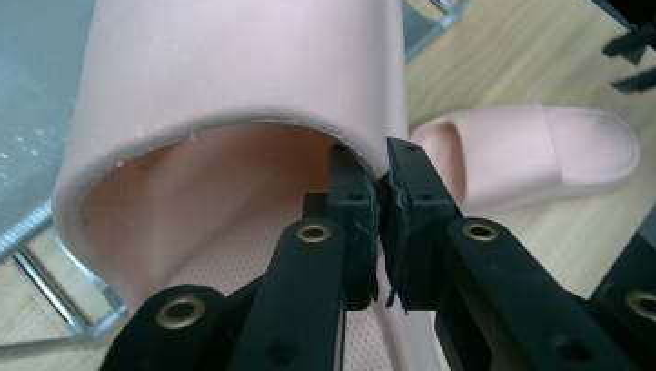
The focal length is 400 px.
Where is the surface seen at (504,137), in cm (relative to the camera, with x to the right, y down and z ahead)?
(14.9, -4.1, 32.5)

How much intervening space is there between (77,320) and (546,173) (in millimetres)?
398

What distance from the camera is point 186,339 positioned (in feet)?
0.186

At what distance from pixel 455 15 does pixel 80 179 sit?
43.2cm

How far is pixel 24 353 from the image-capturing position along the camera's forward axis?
0.791 ft

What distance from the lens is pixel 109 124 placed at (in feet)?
0.317

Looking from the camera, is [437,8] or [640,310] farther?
[437,8]

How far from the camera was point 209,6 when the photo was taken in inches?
3.99

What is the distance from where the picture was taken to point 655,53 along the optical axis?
0.445 meters

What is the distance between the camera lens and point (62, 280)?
0.337 m

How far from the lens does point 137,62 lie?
0.101 metres

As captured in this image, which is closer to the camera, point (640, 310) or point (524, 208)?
point (640, 310)

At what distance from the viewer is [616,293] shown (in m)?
0.061

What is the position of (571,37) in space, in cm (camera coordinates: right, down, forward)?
(28.6, -17.4, 44.6)

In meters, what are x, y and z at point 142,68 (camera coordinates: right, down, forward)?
(-0.046, -0.029, 0.100)

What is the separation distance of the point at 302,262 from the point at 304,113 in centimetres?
3.8

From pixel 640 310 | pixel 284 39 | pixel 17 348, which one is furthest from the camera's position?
pixel 17 348

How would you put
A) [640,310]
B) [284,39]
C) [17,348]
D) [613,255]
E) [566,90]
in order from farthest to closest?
[566,90] → [613,255] → [17,348] → [284,39] → [640,310]

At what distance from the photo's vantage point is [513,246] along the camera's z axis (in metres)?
0.072

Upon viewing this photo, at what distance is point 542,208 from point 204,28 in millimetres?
379

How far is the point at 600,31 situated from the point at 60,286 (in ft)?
2.033

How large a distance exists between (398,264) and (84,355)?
0.335 metres
